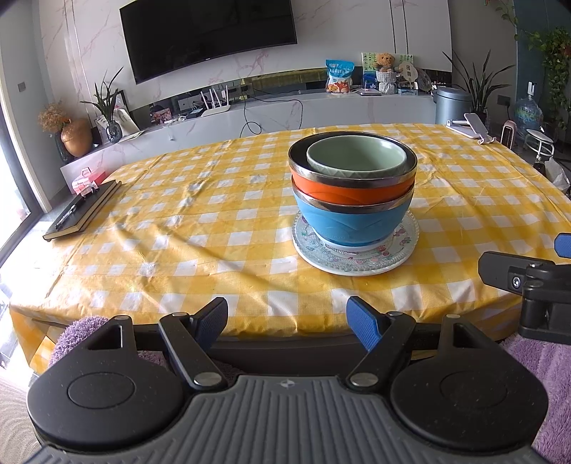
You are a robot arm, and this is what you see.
Comparing how far the point at 309,299 and the point at 211,37 are from the camera, the nearer is the point at 309,299.
The z-distance from the camera to the point at 334,307 is 23 centimetres.
The point at 305,44 sits 140 centimetres from the camera.
As far as I can tell, the point at 69,192 is 180 centimetres from the camera.
